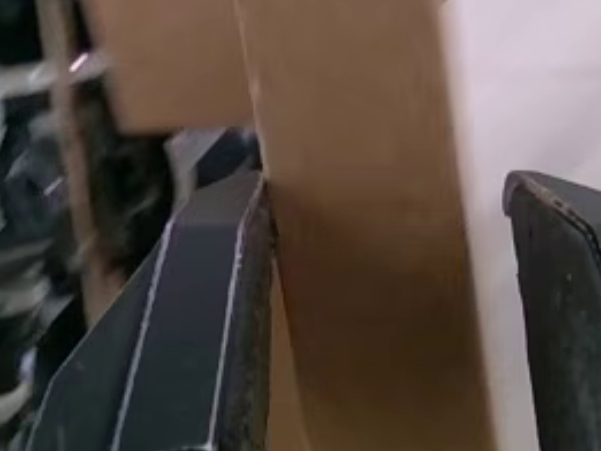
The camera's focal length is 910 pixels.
Comparing point (533, 332) with point (8, 364), the object at greater depth is point (8, 364).
Of point (150, 274) and point (323, 316), the lower depth value goes to point (150, 274).
Between point (576, 254) and point (312, 406), the greater distance from the camera belongs to point (312, 406).
A string stretched from point (533, 332) to point (150, 274) would measure 3.9 cm.
Point (374, 104) has a depth from the camera of 9.5 cm.
